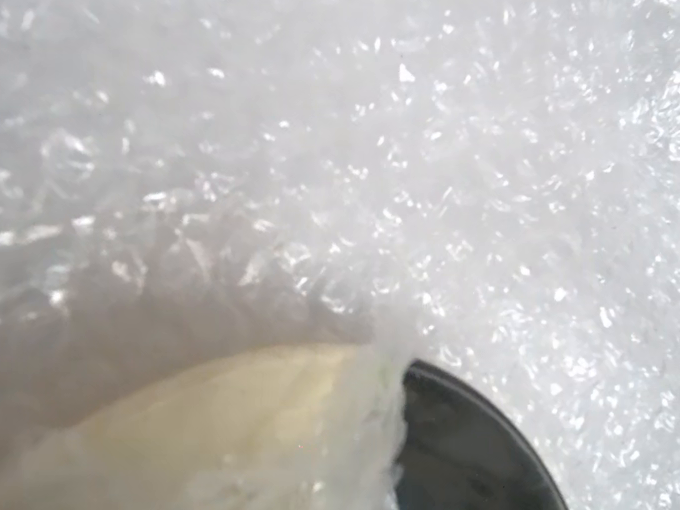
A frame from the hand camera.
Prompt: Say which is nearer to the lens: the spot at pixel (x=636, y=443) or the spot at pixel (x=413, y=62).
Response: The spot at pixel (x=413, y=62)

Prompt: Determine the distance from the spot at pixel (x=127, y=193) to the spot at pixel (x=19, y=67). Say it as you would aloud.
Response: Nineteen millimetres

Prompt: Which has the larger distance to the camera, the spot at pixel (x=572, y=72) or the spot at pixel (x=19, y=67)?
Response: The spot at pixel (x=572, y=72)

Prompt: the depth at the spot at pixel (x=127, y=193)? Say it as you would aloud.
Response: Ninety-one millimetres

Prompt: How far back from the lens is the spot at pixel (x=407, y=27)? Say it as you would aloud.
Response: One hundred twenty-seven millimetres

